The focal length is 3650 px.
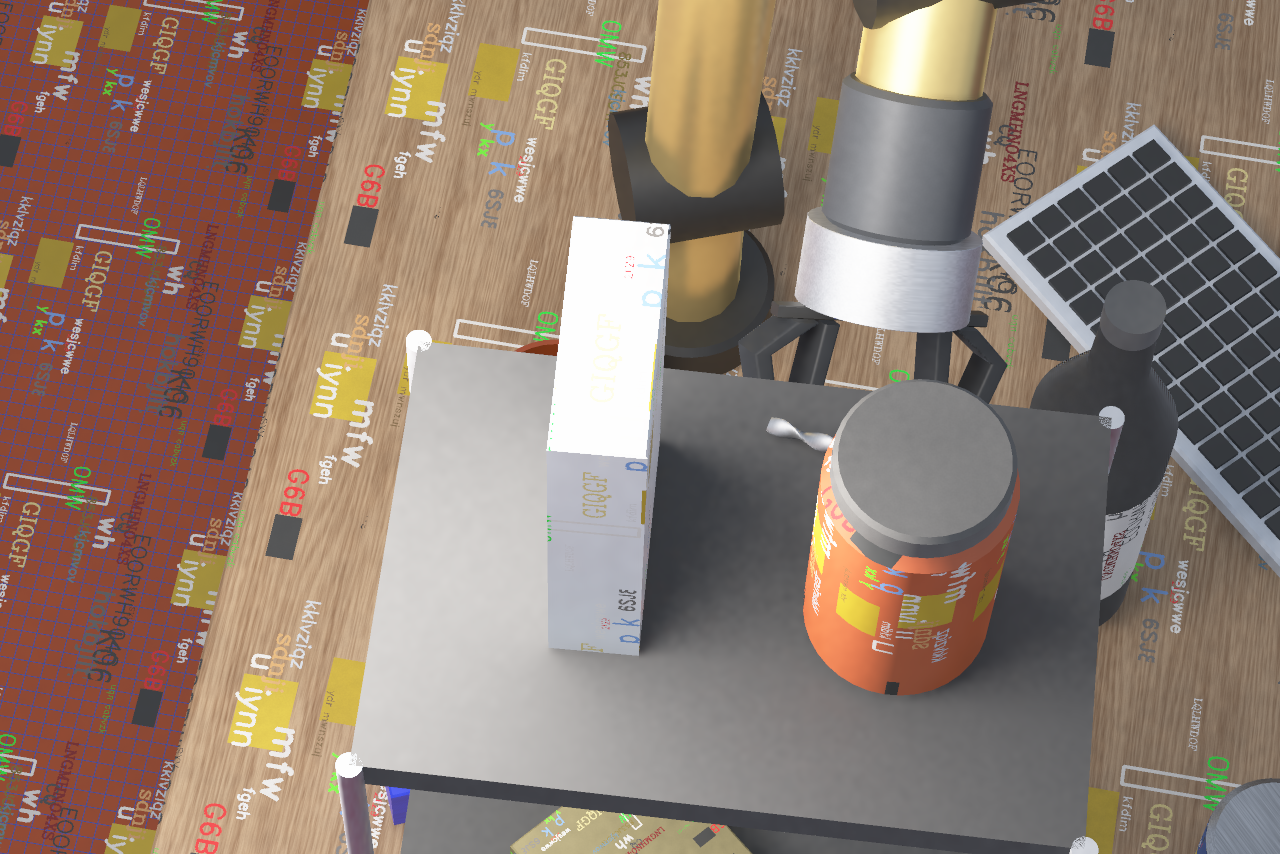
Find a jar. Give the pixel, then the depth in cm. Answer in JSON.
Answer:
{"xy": [910, 536], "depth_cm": 129.1}

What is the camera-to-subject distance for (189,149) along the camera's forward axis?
3059mm

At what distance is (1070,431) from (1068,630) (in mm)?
88

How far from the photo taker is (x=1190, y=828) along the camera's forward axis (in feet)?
6.44

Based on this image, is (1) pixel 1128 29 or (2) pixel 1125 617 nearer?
(2) pixel 1125 617

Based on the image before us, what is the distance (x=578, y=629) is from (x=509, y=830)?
11.17 inches

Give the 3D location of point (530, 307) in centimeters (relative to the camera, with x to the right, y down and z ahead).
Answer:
(-6.3, -6.9, 210.3)

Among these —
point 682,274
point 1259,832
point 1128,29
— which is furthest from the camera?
point 1128,29

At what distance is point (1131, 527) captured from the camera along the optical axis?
1.91 m

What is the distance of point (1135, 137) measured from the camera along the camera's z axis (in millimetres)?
2150

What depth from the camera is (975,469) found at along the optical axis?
130.3cm

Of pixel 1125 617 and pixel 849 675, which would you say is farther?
pixel 1125 617

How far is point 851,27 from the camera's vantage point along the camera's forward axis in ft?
7.21

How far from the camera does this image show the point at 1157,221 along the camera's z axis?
211.8 cm

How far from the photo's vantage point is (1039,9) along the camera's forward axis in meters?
2.21

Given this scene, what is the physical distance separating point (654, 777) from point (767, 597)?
0.09m

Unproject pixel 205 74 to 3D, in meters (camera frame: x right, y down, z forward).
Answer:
(-0.368, -0.299, 3.094)

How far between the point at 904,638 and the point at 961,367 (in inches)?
29.45
